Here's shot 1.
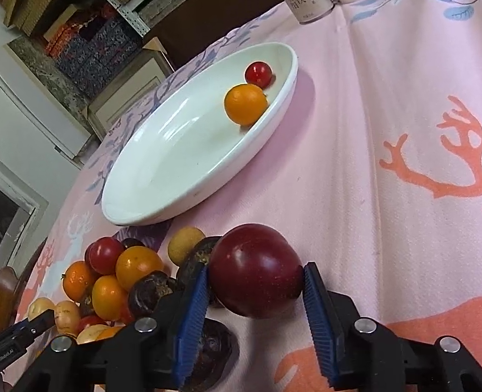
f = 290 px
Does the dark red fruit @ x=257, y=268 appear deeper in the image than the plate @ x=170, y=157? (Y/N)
N
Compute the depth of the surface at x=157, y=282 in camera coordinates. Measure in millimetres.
171mm
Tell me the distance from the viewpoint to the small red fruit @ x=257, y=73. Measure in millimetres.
277mm
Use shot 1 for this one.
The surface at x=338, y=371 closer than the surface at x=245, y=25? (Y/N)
Y
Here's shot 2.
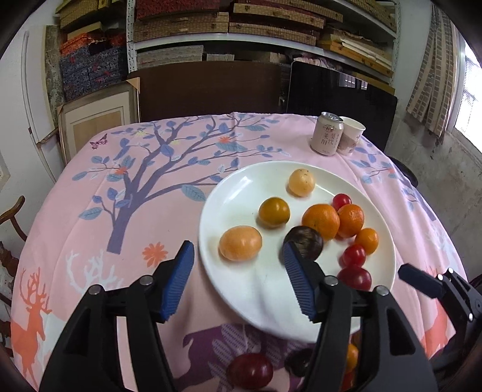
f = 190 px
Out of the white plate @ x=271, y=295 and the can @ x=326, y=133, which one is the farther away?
the can
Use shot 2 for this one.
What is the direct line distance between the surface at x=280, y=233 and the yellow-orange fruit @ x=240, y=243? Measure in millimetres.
70mm
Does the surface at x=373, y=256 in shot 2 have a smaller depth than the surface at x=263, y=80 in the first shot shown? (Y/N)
Y
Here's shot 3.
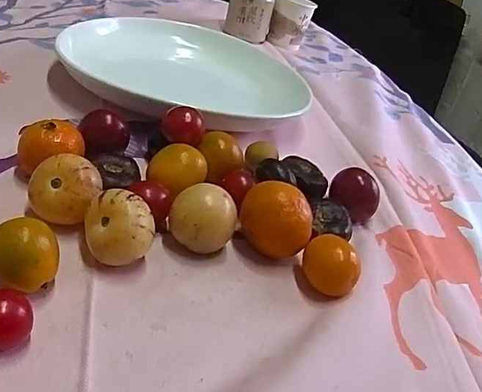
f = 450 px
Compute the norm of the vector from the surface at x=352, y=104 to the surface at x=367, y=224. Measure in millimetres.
250mm
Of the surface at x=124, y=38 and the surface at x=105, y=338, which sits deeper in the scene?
the surface at x=124, y=38
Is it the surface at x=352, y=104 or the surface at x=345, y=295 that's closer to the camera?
the surface at x=345, y=295
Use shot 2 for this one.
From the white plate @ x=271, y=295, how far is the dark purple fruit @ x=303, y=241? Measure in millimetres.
64mm
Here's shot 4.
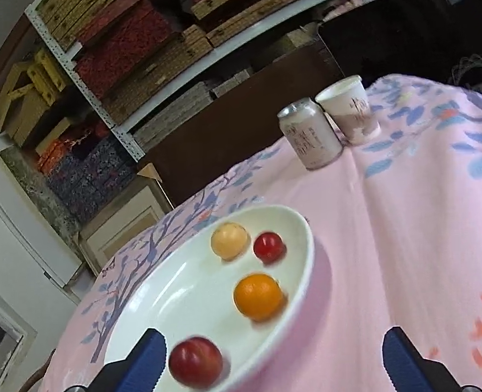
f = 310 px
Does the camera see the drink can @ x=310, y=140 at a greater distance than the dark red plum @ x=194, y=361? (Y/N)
Y
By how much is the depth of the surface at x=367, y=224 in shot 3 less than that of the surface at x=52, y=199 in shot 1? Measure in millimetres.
923mm
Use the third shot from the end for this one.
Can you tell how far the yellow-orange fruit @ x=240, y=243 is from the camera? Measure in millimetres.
175mm
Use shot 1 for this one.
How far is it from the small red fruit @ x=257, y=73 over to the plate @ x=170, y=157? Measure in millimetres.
135mm
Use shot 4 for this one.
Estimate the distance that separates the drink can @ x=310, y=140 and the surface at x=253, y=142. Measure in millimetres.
809mm
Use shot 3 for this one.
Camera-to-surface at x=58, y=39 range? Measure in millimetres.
393mm
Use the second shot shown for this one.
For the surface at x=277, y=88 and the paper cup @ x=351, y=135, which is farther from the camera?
the surface at x=277, y=88
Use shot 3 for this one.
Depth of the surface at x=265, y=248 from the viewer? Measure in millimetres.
271mm
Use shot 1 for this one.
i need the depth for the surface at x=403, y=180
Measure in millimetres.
128mm
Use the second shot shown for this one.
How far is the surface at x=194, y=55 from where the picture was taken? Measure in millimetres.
803mm
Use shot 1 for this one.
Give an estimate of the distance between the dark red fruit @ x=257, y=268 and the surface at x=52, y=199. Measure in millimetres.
1522mm
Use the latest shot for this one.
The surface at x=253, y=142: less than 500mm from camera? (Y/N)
N
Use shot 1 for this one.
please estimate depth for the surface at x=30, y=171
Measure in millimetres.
1197mm
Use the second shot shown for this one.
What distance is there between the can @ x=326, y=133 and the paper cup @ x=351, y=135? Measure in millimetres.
73mm
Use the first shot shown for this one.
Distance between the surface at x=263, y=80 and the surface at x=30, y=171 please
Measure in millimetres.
1433mm
